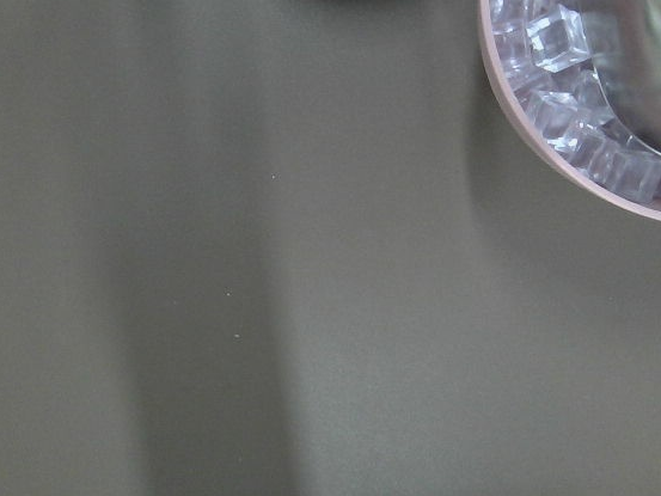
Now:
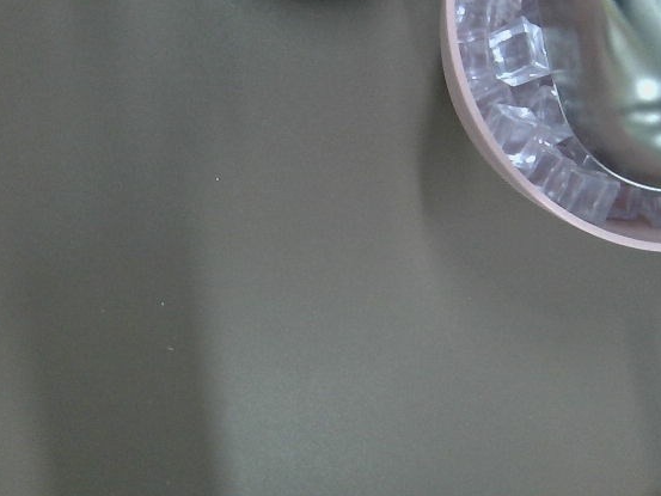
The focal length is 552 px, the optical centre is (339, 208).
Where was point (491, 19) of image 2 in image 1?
[529, 9]
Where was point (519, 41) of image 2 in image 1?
[557, 28]
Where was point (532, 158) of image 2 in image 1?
[574, 141]
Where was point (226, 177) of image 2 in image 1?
[282, 175]
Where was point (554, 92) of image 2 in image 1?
[594, 76]
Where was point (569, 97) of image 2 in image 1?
[610, 79]
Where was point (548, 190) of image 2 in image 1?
[592, 172]
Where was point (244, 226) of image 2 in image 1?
[300, 220]
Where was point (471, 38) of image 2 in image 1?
[510, 29]
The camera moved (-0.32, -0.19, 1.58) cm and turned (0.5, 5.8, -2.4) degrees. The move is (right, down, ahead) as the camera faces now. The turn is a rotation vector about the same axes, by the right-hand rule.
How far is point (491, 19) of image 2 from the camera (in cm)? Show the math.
In image 1: (529, 9)
Lens distortion: small
Without the rotation = (529, 9) rotated by (-0.5, -5.8, 2.4) degrees = (476, 27)
Shift in x = 476 - 491 = -15 px
Pixels from centre = 476 - 339 = 137 px
Depth = (focal length * move right - pixels from centre * move ahead) / shift = (552 * (-0.32) - 137 * 1.58) / (-15) = (-176.64 - 216.46) / (-15) = -393.1 / (-15) = 26.2 cm
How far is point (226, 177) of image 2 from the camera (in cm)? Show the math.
In image 1: (282, 175)
Lens distortion: small
Without the rotation = (282, 175) rotated by (-0.5, -5.8, 2.4) degrees = (226, 176)
Shift in y = 176 - 177 = -1 px, too small to triangulate
Estimated depth ~ 30.9 cm
